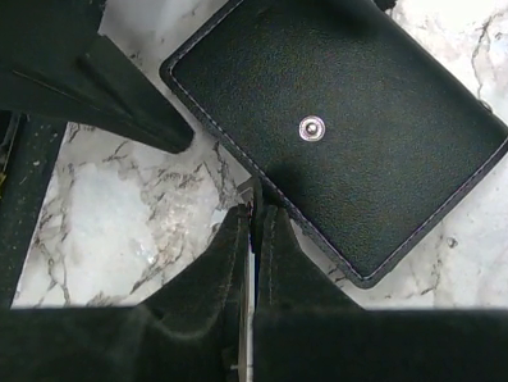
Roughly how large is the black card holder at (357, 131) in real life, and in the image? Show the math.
Actual size ~ 10.3 cm
Edges: (228, 2), (443, 217)
Size in pixels = sqrt((443 - 228)**2 + (217 - 2)**2) = 304 px
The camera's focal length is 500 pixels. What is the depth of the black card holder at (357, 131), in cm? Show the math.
Depth = focal length * actual size / size in pixels = 500 * 10.3 / 304 = 16.9 cm
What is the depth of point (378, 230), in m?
0.165
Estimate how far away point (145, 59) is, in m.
0.203
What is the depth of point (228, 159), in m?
0.200
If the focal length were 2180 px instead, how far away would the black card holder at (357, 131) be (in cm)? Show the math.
Depth = focal length * actual size / size in pixels = 2180 * 10.3 / 304 = 73.9 cm
